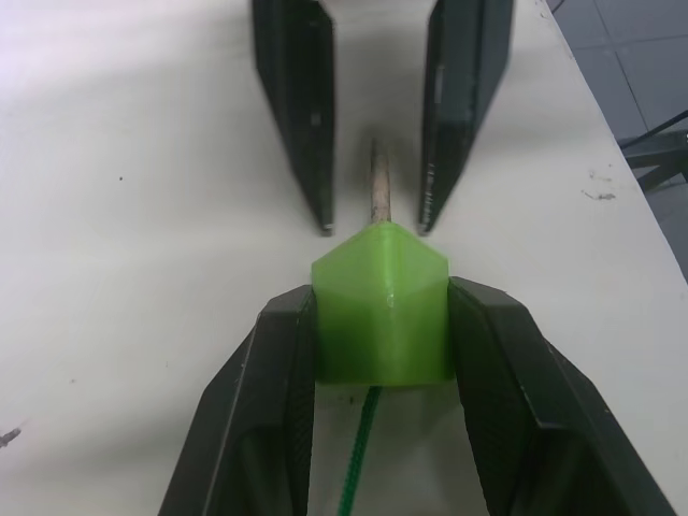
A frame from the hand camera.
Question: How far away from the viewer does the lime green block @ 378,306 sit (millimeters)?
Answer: 79

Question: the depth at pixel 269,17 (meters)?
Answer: 0.087

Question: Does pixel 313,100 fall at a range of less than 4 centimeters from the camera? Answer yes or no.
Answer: No.

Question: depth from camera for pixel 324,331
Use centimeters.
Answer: 9.0

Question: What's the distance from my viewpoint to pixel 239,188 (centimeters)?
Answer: 11.2

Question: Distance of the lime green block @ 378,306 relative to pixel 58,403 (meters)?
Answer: 0.077

